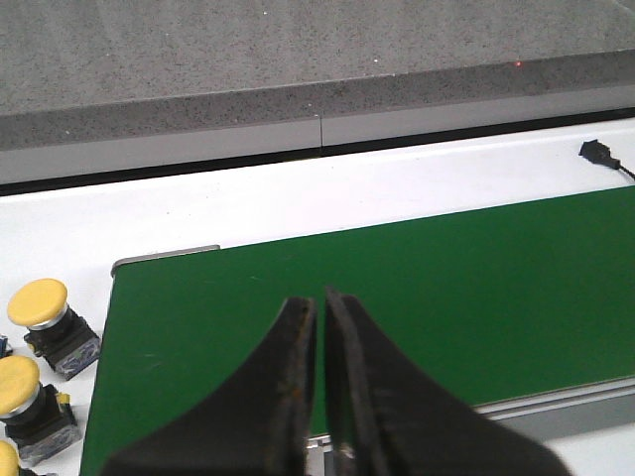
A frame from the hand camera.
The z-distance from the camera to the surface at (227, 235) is 47 cm.
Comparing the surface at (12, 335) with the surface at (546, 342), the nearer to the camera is the surface at (546, 342).
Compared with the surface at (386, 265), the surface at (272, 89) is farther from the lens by 14 cm.
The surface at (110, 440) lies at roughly 27 cm from the camera.
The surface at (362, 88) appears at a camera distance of 50 cm.
